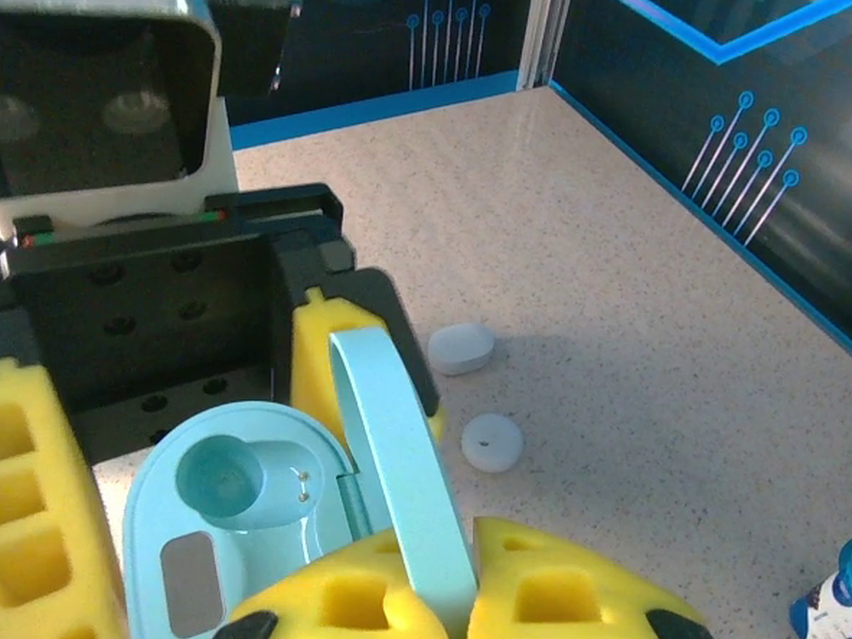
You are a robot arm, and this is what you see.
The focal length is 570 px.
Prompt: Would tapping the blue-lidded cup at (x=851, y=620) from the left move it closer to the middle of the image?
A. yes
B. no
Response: B

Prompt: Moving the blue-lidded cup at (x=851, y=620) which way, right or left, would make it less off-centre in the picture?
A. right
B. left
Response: B

